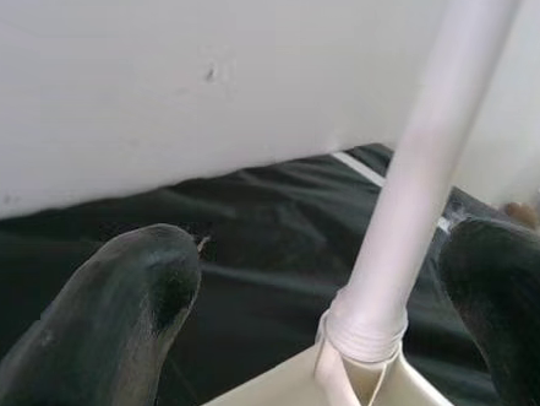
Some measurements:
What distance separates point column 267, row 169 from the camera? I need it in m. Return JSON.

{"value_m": 0.651}

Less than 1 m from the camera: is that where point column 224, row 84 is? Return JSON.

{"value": true}

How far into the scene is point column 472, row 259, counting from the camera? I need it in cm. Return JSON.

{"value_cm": 8.7}

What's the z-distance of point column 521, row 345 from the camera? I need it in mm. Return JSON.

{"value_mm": 71}

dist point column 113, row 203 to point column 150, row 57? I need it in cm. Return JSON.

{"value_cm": 14.6}

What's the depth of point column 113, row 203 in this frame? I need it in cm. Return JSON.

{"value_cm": 49.9}

